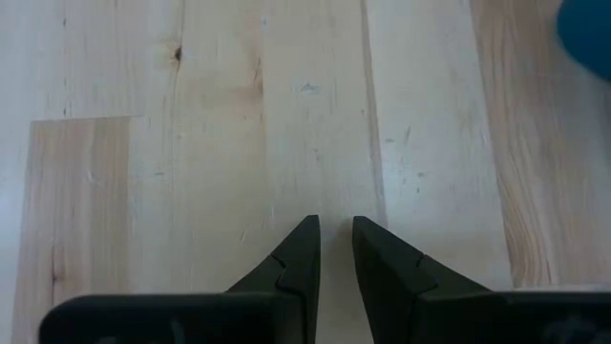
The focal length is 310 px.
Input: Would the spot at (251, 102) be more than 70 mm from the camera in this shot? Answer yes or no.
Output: yes
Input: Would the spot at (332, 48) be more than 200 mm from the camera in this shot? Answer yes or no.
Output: no
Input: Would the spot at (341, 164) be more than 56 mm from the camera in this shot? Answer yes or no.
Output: yes
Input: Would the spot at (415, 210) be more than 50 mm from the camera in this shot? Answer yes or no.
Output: yes
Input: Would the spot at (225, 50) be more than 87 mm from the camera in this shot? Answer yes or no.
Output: yes
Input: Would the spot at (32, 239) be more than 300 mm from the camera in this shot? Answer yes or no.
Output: no
